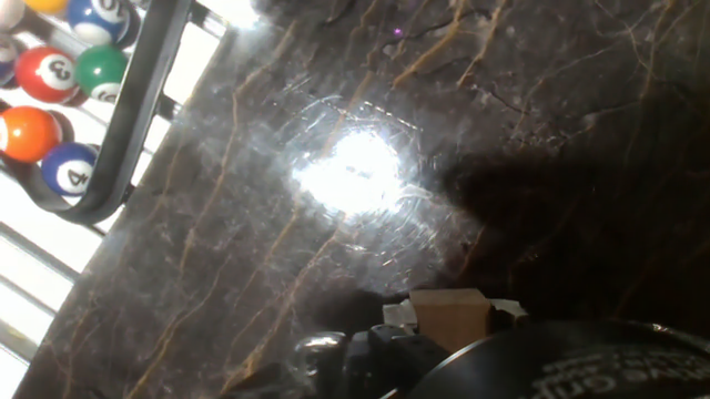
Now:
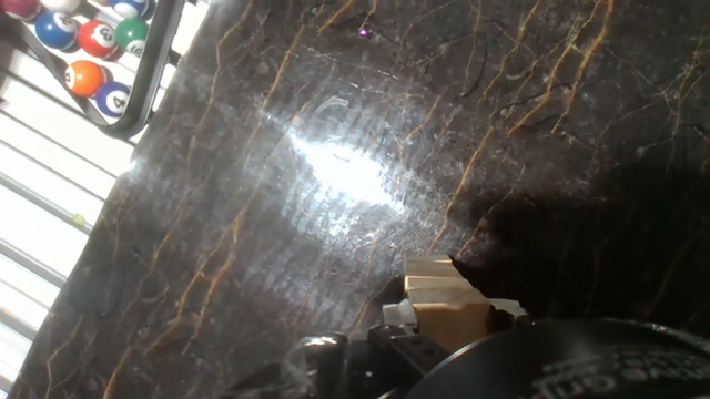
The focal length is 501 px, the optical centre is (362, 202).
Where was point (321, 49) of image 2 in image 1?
[395, 110]
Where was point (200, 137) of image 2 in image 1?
[201, 232]
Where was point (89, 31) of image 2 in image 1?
[33, 63]
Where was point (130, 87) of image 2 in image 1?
[97, 150]
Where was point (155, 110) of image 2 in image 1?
[136, 184]
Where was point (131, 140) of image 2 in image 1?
[98, 226]
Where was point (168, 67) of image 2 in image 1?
[157, 119]
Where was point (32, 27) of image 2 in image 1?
out of view
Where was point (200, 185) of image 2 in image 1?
[197, 304]
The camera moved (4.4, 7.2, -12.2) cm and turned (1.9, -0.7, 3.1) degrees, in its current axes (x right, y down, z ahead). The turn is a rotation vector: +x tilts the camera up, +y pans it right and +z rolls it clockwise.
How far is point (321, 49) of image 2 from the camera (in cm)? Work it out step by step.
Match in image 1: (395, 110)
Lens distortion: small
Corrected for the turn = (395, 110) rotated by (-1.9, 0.7, -3.1) degrees = (396, 125)
Parallax in y = 125 - 49 = 76 px
Pixels from centre = 125 - 202 = -77 px
Depth = (focal length * move down - pixels from centre * move ahead) / parallax = (501 * 7.2 - (-77) * (-12.2)) / 76 = (3607.2 - 939.4) / 76 = 2667.8 / 76 = 35.1 cm
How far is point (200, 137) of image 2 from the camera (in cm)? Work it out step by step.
Match in image 1: (201, 232)
Lens distortion: small
Corrected for the turn = (201, 232) rotated by (-1.9, 0.7, -3.1) degrees = (210, 257)
Parallax in y = 257 - 137 = 120 px
Pixels from centre = 257 - 202 = 55 px
Depth = (focal length * move down - pixels from centre * move ahead) / parallax = (501 * 7.2 - 55 * (-12.2)) / 120 = (3607.2 - (-671)) / 120 = 4278.2 / 120 = 35.7 cm
